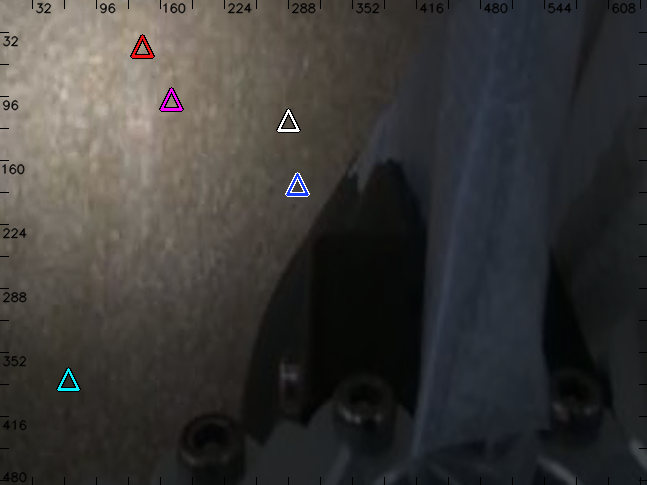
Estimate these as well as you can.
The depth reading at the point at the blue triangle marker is 436 mm.
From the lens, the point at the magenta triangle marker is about 438 mm away.
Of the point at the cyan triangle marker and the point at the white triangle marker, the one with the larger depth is the point at the white triangle marker.
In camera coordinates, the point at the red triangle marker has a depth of 446 mm.
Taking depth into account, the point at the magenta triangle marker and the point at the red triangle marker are 32 mm apart.
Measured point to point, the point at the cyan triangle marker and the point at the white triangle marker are 164 mm apart.
